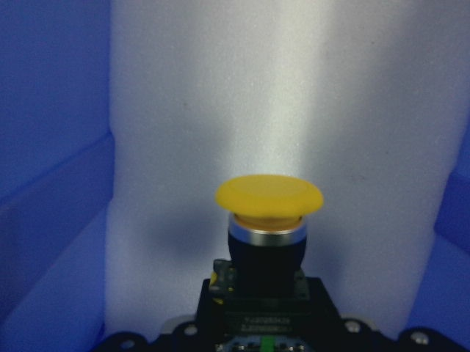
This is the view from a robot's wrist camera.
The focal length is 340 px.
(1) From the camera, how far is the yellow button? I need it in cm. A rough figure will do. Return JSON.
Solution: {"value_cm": 14}
